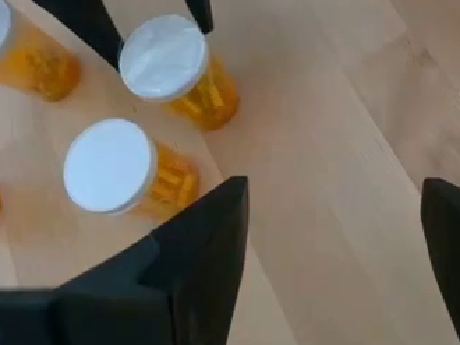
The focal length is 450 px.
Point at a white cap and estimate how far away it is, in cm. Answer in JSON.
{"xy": [165, 46], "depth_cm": 22.4}
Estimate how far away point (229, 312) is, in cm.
9.2
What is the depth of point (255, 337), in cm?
23.9
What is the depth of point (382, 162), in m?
0.26
